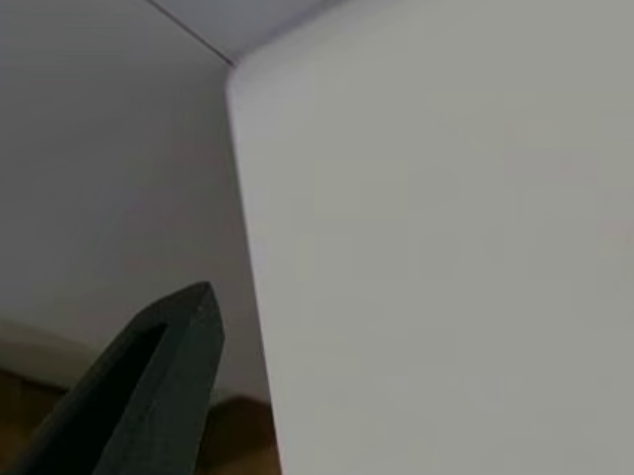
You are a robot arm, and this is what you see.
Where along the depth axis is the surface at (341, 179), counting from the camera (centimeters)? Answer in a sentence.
The range from the camera to the surface at (341, 179) is 69.8 centimeters.
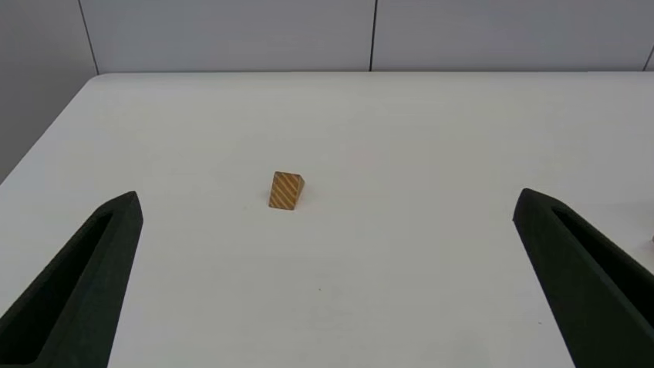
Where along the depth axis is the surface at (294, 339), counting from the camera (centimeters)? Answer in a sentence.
The range from the camera to the surface at (294, 339) is 34.1 centimeters.
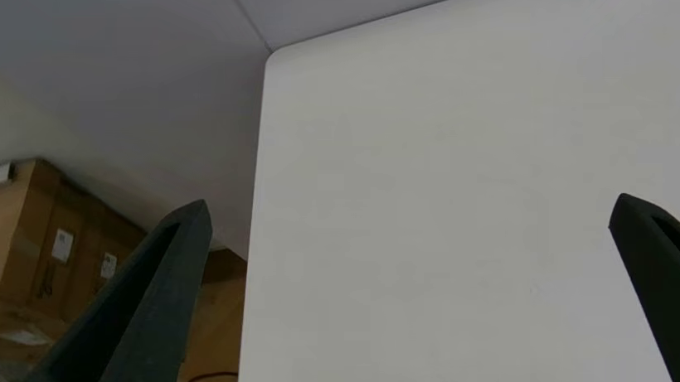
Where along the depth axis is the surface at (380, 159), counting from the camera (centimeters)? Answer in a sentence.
The range from the camera to the surface at (380, 159) is 65.5 centimeters.
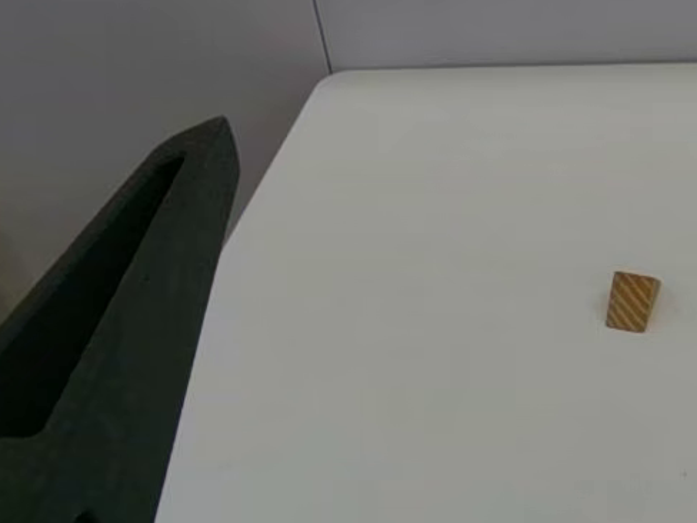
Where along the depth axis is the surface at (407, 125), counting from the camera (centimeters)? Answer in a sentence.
The range from the camera to the surface at (407, 125) is 76.7 centimeters.
